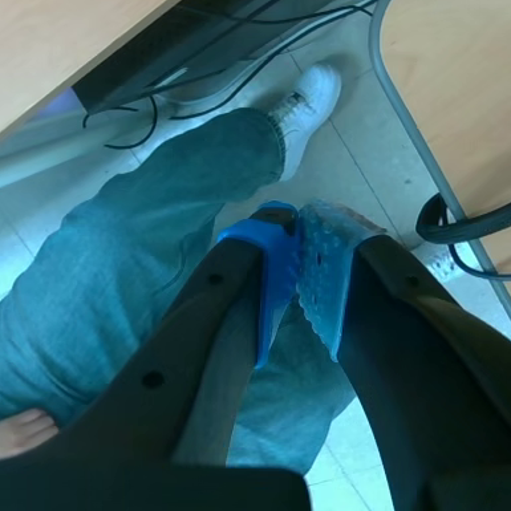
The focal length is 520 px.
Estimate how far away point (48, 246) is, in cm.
76.1
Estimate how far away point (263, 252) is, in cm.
10.4
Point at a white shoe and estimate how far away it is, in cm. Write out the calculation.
Pixel: (311, 98)
Edges: (279, 106), (316, 130)
Span in pixels = √((316 − 279)² + (130 − 106)²) = 44 px
Real span ≈ 9.2 cm
Depth = focal length × real span ÷ span in pixels = 520 × 9.2 ÷ 44 = 108.7 cm
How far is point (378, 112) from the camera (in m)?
1.11
